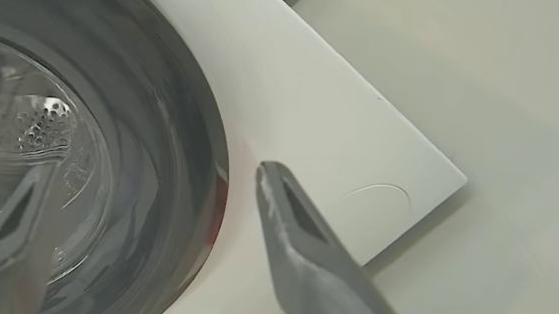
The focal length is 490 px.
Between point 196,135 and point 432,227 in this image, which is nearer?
point 196,135

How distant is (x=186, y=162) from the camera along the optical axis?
1.431 ft

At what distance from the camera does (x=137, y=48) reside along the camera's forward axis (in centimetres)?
37.7

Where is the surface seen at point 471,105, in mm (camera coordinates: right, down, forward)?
(243, -67, 700)

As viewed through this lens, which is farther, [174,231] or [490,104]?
[490,104]

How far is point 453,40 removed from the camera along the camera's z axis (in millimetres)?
787

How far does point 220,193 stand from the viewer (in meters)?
0.46

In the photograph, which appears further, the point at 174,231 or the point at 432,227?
the point at 432,227

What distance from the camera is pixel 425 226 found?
64.6cm

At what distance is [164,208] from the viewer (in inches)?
17.95

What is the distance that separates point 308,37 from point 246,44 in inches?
2.22

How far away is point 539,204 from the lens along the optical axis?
0.57m

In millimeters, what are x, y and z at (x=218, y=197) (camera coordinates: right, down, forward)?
(-58, 37, 459)

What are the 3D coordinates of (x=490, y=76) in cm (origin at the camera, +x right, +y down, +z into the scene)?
(26.9, -10.6, 70.6)

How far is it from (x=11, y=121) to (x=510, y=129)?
56.4 centimetres

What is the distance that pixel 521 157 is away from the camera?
0.61 meters

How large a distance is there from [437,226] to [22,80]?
19.55 inches

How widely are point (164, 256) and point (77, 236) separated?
0.09 m

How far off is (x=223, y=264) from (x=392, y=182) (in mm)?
204

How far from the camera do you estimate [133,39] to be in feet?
1.22

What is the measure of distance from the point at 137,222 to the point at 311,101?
0.667 ft
